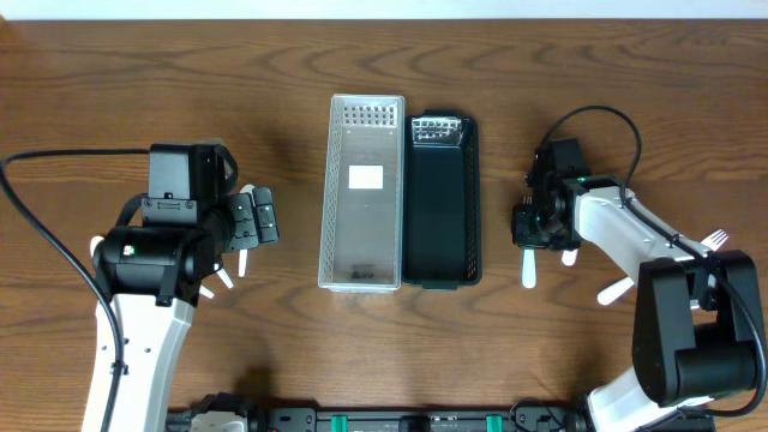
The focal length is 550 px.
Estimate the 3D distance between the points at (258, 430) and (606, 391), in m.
0.433
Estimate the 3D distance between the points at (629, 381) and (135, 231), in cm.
50.9
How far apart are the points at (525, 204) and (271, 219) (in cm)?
40.3
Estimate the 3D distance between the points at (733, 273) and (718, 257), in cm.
1.8
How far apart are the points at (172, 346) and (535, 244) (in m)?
0.562
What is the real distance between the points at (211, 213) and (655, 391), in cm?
45.6
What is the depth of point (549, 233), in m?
0.787
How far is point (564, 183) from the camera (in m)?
0.677
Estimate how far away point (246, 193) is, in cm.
62.2
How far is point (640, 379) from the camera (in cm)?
50.9
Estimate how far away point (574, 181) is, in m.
0.677
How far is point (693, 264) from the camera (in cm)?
48.5
